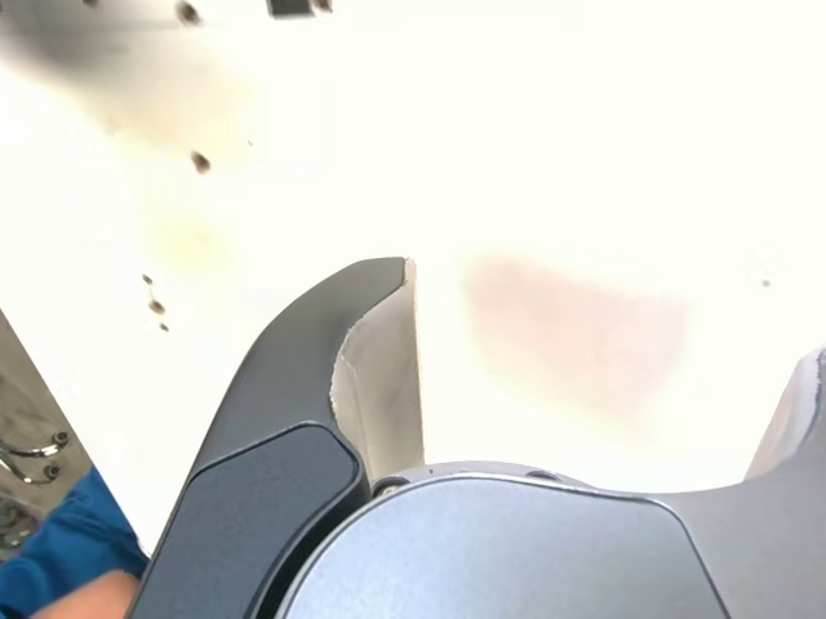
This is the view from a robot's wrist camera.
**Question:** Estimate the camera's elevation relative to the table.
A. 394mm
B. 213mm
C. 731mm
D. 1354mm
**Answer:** B

